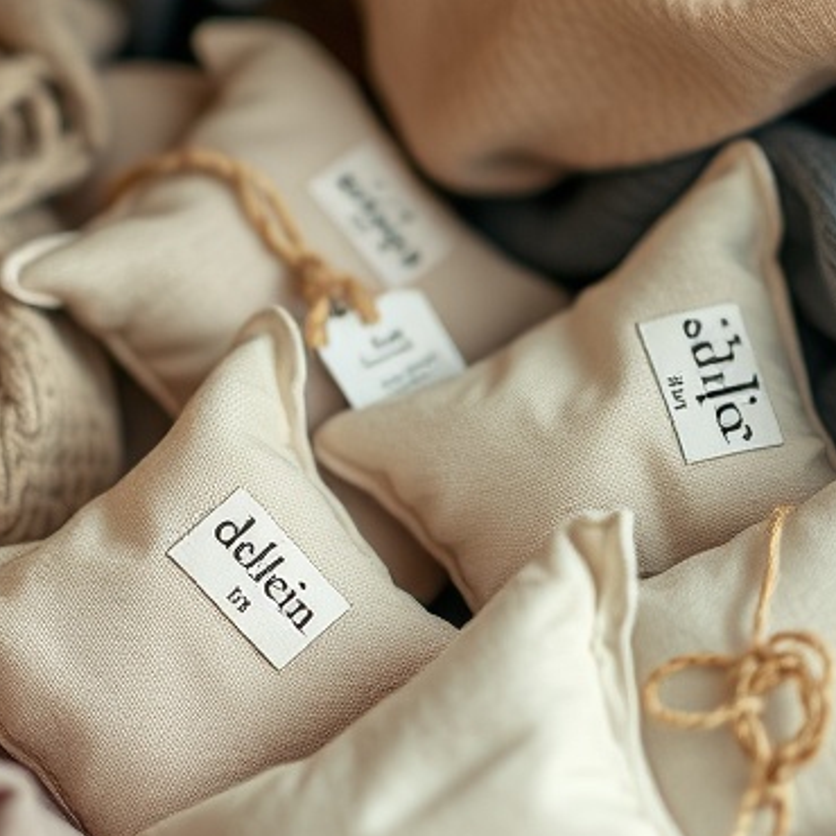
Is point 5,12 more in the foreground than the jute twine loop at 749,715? No.
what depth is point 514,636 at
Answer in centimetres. I'd say 72.5 cm.
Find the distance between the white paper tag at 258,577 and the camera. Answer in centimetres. 77.7 cm or so.
